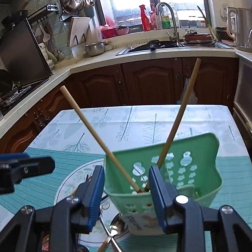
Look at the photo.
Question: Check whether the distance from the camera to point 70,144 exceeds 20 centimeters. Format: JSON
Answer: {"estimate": true}

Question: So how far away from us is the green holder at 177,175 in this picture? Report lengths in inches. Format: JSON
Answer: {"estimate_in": 7.7}

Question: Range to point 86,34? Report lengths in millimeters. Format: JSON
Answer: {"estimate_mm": 1141}

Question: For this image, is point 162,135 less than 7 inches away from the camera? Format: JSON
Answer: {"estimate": false}

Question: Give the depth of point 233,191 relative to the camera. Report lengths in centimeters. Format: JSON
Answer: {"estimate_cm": 22.0}

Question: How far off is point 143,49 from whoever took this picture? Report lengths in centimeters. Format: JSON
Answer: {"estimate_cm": 94.9}

